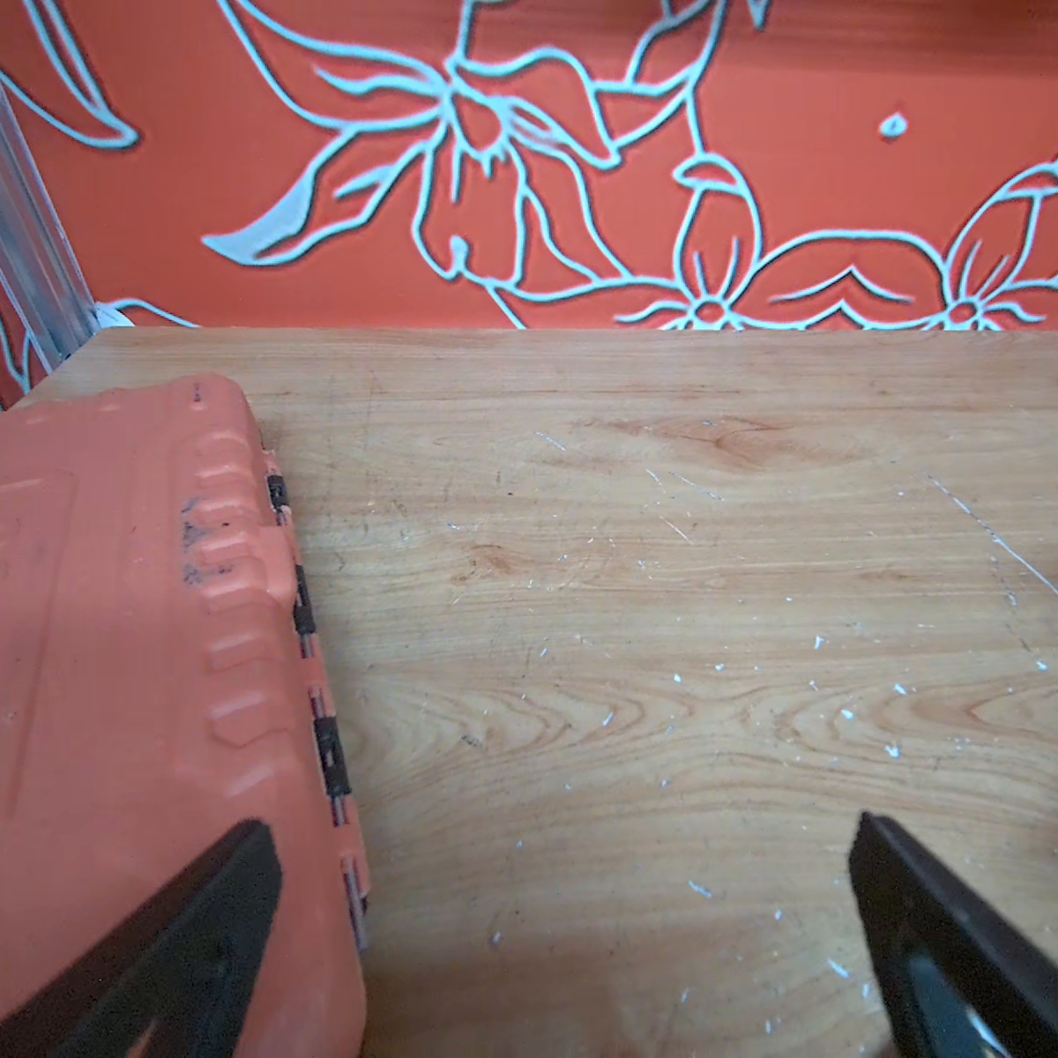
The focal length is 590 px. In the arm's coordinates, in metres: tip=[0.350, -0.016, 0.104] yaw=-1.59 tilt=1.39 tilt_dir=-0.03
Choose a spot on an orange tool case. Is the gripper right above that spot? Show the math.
Orange tool case: at (16, 689)
Spot straight below the gripper: (550, 1029)
Gap right in the picture ~ -0.139 m
Gap up in the picture ~ 0.051 m
Picture right, in the arm's axes = (cos(yaw), sin(yaw)) = (cos(-1.59), sin(-1.59)) = (-0.019, -1.000)
Picture up, in the arm's axes = (-sin(yaw), cos(yaw)) = (1.000, -0.019)
Move = gap right * picture right + gap up * picture up = -0.139 * (-0.019, -1.000) + 0.051 * (1.000, -0.019) = (0.054, 0.138) m
New position = tip + move = (0.350, -0.016) + (0.054, 0.138) = (0.404, 0.122) m
Length of the move = sqrt(0.054**2 + 0.138**2) = 0.148 m
Lined up (within 0.02 m)? 0.148 >= 0.02, so no
